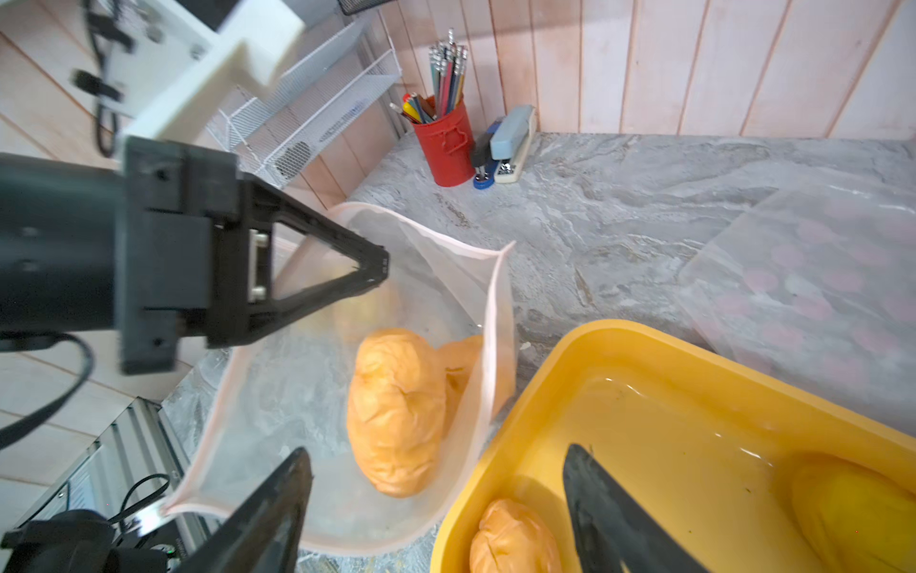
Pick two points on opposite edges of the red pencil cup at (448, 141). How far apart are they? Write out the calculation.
Real size: about 10.9 cm
Opposite edges: (440, 119), (464, 182)
Size in the image = sqrt((464 - 440)^2 + (182 - 119)^2) = 67 px
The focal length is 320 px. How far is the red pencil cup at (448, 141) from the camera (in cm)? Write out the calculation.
Depth = focal length * real size / size in the image = 320 * 10.9 / 67 = 52.1 cm
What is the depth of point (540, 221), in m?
0.462
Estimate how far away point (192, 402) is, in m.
0.498
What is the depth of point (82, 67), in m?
0.418
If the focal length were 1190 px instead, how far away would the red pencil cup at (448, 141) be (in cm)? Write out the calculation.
Depth = focal length * real size / size in the image = 1190 * 10.9 / 67 = 193.6 cm
